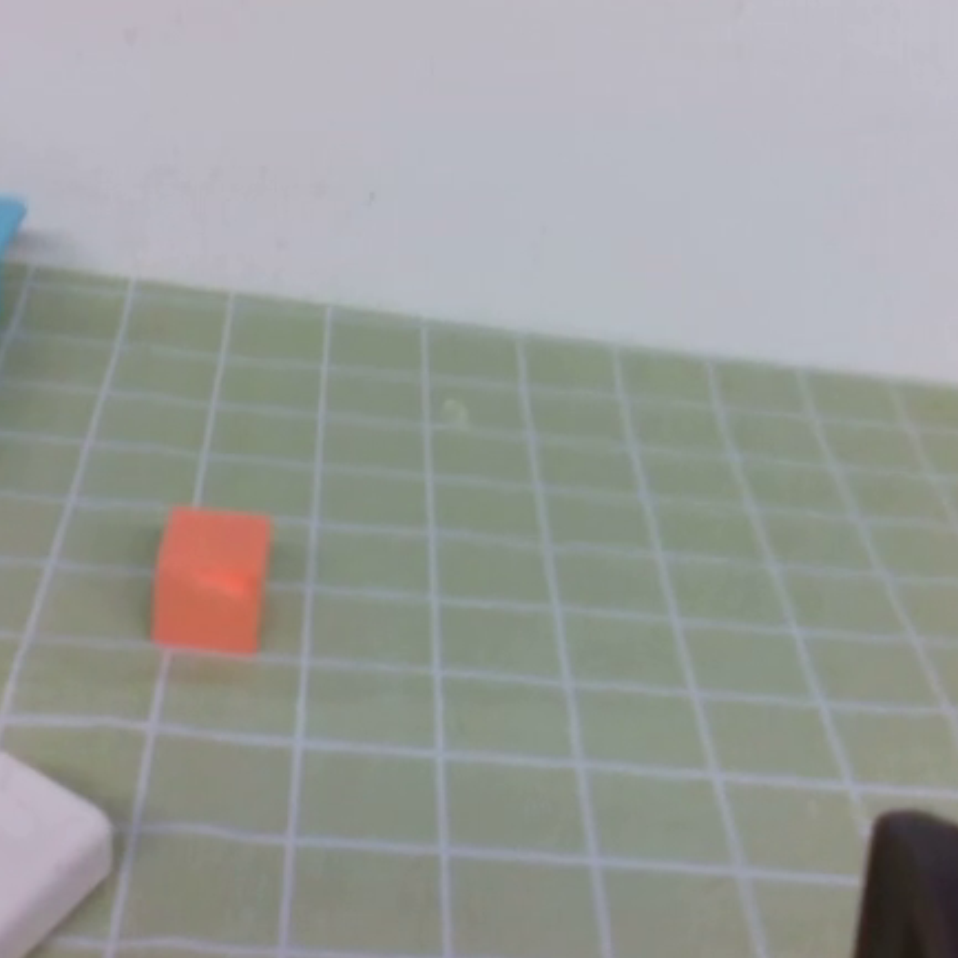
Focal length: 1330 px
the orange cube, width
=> 1.5 in
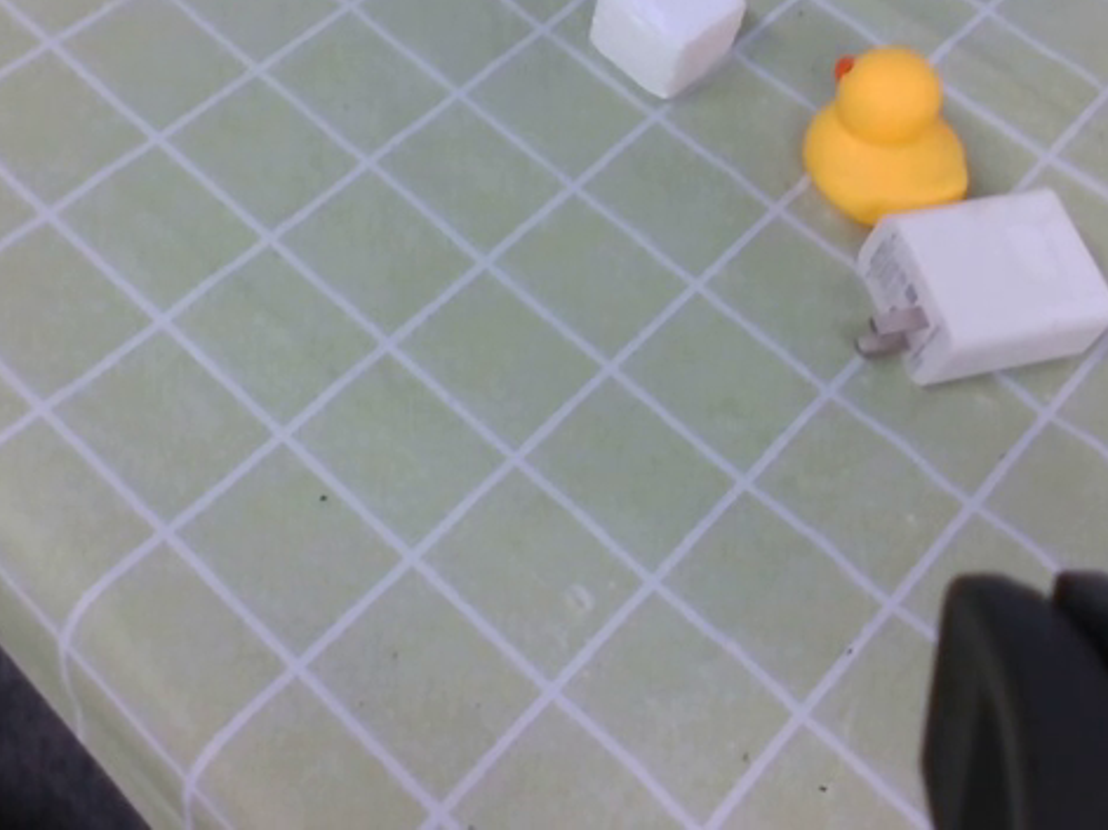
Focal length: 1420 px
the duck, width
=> 1.6 in
